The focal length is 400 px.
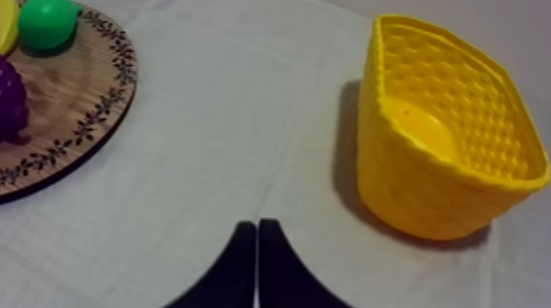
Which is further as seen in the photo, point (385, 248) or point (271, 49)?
point (271, 49)

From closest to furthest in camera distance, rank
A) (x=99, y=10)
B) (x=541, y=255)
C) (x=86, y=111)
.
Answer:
(x=86, y=111) → (x=541, y=255) → (x=99, y=10)

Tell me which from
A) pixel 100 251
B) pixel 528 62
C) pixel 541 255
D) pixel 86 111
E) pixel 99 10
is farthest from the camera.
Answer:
pixel 528 62

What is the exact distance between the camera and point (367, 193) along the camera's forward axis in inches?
12.64

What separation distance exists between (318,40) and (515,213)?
322mm

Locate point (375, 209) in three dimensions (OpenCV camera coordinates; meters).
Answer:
(0.082, 0.046, 0.322)

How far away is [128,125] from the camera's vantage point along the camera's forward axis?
330 mm

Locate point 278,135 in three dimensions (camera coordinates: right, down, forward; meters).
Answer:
(0.003, -0.017, 0.371)

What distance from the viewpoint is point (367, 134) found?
29.9cm

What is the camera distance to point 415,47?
0.41m

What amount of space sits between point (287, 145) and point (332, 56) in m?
0.18

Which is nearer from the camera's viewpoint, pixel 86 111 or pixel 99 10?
pixel 86 111

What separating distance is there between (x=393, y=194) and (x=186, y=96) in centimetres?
20.8

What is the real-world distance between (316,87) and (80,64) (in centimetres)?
25.2

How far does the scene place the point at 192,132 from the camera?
34.5cm

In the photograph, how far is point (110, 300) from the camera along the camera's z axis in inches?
9.09

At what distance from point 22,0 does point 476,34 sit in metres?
0.65

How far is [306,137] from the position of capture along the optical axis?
379 mm

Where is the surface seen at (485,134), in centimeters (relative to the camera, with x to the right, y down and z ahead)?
(22.4, -1.9, 38.7)

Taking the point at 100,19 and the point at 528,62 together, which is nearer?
the point at 100,19

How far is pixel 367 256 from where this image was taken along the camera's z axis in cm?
30.8

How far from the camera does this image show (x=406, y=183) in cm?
27.9

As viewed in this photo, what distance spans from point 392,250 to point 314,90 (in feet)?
0.64
